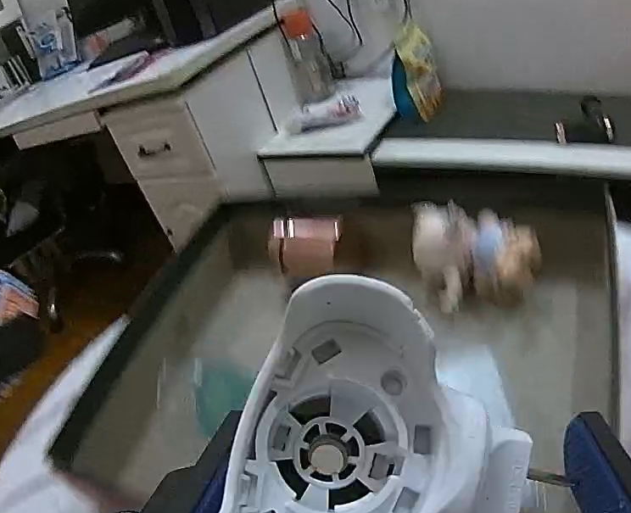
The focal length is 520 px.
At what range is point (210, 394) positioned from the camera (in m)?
0.243

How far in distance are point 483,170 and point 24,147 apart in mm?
1412

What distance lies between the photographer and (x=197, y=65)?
1.085m

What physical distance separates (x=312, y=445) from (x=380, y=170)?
1104mm

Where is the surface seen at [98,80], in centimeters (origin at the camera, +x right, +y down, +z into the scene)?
(-62.5, -49.1, 133.2)

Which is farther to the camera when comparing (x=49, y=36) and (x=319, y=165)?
(x=49, y=36)

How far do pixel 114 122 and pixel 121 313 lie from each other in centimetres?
75.2

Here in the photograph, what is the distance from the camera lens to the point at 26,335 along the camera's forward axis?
0.559 feet

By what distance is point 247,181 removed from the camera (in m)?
1.283

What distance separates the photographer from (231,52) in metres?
1.190

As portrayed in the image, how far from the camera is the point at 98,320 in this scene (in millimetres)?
1749

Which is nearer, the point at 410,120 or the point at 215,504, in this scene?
the point at 215,504

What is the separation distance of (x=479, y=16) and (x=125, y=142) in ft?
3.067

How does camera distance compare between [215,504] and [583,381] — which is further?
[583,381]

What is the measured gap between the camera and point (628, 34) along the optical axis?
993mm

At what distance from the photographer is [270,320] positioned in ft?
1.177

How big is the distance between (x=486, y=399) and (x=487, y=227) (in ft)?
0.379

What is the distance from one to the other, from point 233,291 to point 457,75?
1124mm

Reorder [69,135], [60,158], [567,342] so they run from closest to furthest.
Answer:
1. [567,342]
2. [69,135]
3. [60,158]

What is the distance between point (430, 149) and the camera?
1.108 m

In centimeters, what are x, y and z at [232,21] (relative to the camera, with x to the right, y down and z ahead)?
(-22.7, -58.9, 122.1)

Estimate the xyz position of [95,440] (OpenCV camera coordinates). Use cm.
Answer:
(-13.7, 10.7, 28.4)

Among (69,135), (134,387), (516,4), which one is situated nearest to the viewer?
(134,387)
